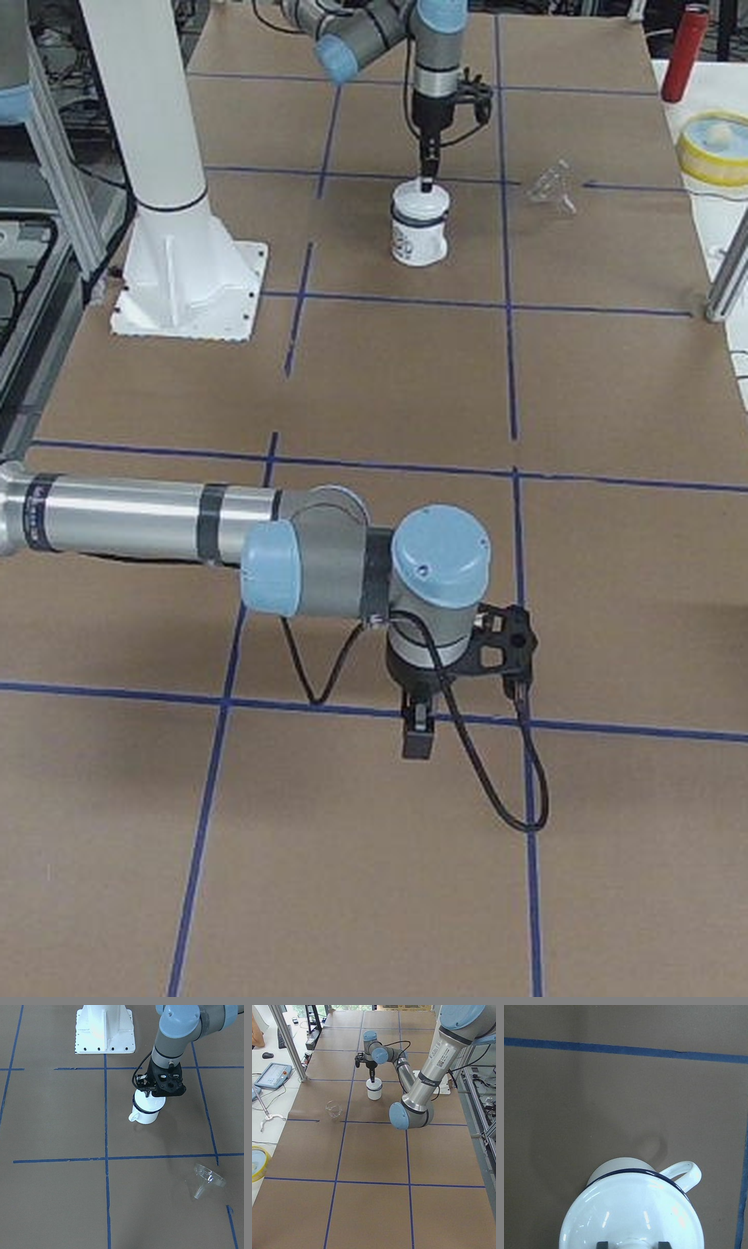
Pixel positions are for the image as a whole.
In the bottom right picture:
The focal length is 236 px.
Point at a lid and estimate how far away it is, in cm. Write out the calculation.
Location: (631, 1213)
Opposite edges: (568, 1210), (693, 1210)
Apparent span = 693 - 568 = 125 px
True span ≈ 9.3 cm
Distance from the camera = focal length · true span / apparent span = 236 · 9.3 / 125 = 17.6 cm
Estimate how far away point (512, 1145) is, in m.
0.284
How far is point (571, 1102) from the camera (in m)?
0.283
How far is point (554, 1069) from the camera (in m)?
0.281
